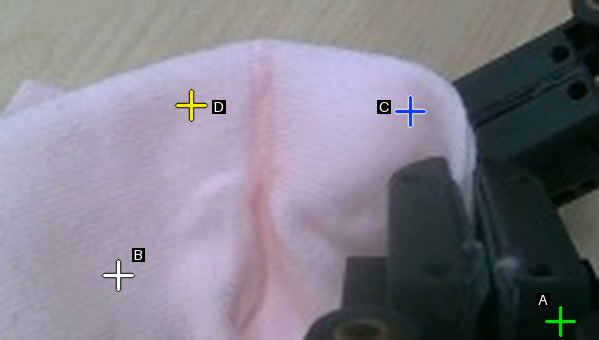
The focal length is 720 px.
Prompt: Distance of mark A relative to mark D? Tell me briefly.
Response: 0.053m

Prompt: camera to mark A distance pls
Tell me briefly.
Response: Maybe 0.070m.

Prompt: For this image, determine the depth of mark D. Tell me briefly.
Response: It's 0.095m away.

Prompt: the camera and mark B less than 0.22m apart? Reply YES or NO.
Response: YES.

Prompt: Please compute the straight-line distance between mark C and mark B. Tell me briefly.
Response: They're about 0.041m apart.

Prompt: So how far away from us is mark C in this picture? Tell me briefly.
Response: That's 0.092m.

